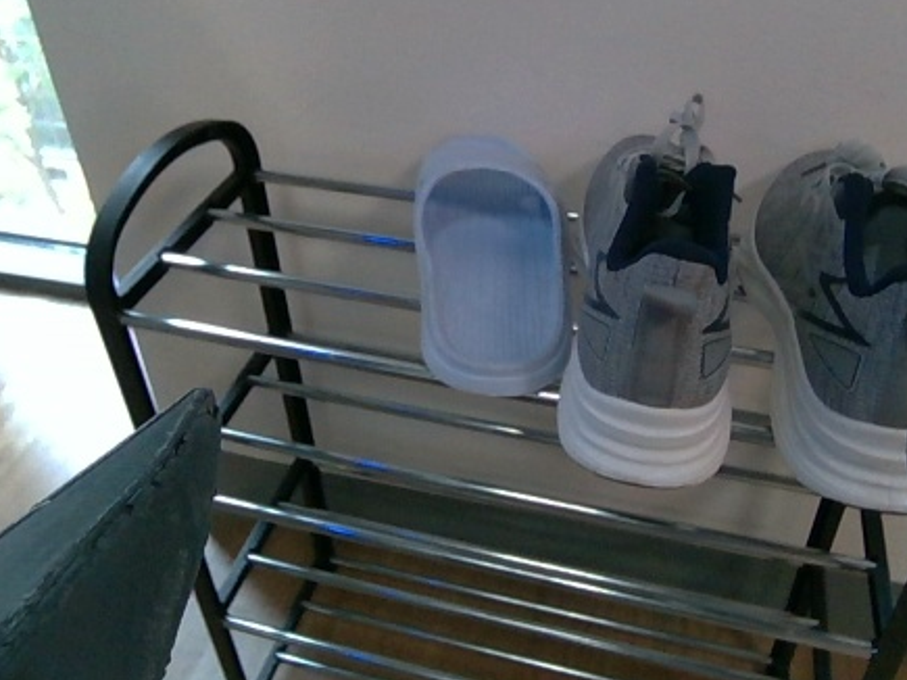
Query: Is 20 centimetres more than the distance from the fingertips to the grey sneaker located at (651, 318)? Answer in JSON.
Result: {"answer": false}
